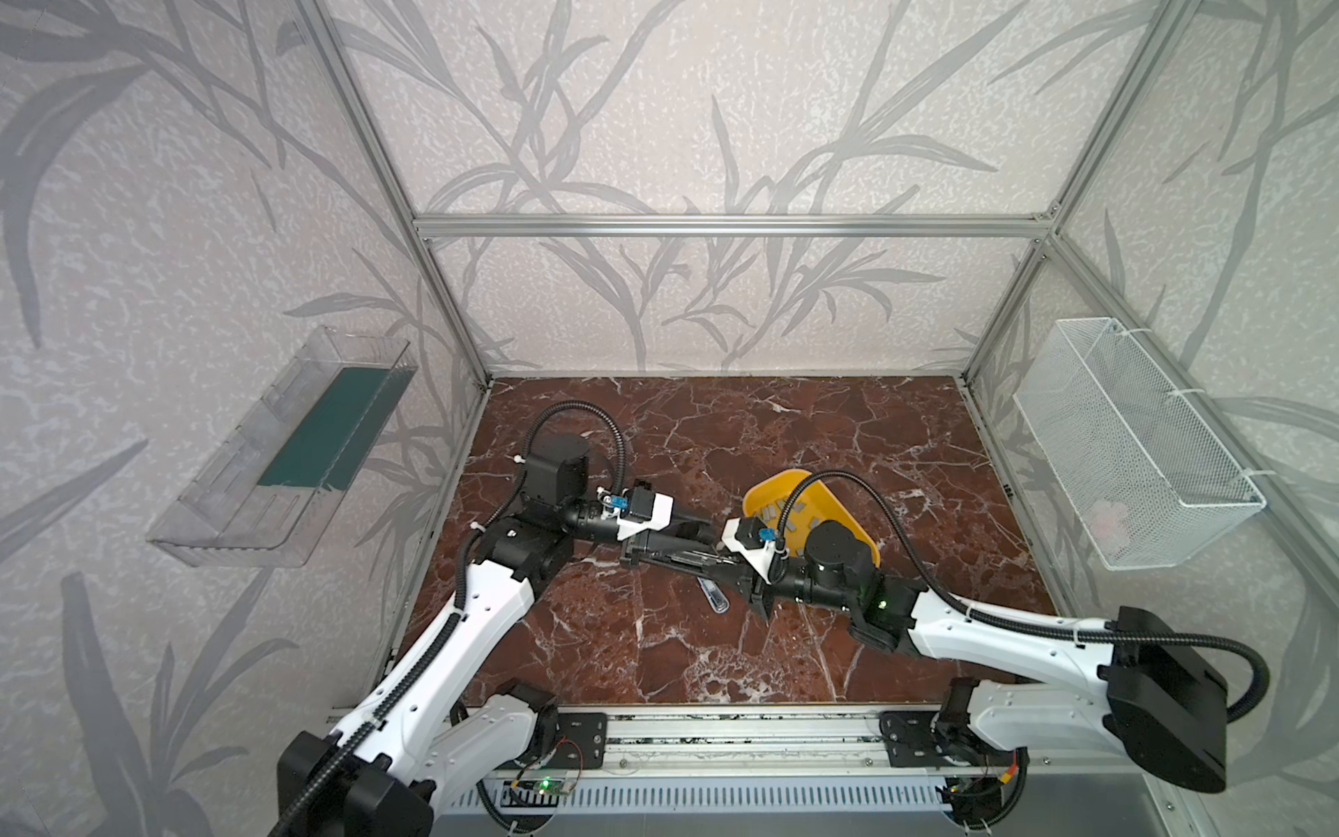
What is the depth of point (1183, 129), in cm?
73.7
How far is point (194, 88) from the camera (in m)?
0.57
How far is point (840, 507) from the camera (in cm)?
93.9
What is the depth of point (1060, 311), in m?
0.99
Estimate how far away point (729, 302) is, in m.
1.12
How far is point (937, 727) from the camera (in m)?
0.69
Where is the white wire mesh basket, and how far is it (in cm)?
(1171, 500), 60.9 cm
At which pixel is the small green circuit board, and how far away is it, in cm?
(547, 784), 72.3 cm
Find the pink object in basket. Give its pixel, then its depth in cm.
(1110, 521), 74.5 cm
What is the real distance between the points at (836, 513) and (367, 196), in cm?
98.1
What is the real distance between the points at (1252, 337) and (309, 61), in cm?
132.0
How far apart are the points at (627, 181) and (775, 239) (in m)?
0.30
